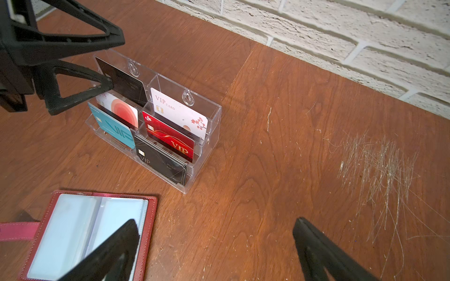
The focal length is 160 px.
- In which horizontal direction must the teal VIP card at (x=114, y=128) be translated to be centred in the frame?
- Right.
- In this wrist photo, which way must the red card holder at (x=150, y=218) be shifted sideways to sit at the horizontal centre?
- Right.
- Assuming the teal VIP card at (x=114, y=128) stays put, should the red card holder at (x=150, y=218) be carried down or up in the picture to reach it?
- Up.
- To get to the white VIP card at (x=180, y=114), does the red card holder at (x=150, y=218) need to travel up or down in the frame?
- Up.
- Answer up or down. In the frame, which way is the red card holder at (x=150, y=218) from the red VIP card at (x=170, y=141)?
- Down.
